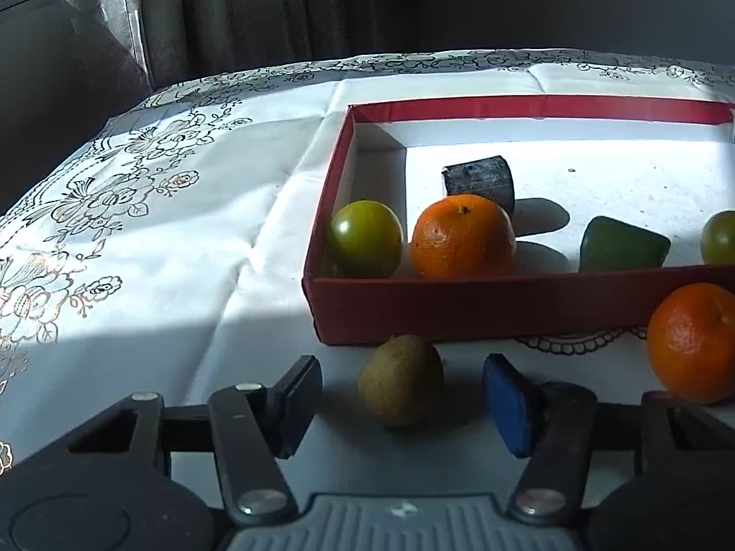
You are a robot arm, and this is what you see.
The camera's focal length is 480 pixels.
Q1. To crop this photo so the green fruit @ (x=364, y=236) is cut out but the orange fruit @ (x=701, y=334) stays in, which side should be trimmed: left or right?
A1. left

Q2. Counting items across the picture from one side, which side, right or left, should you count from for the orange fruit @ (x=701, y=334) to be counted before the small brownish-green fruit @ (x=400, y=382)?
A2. right

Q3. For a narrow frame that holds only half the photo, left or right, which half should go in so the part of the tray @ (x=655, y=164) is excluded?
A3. left

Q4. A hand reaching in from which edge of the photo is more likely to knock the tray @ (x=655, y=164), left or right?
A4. right

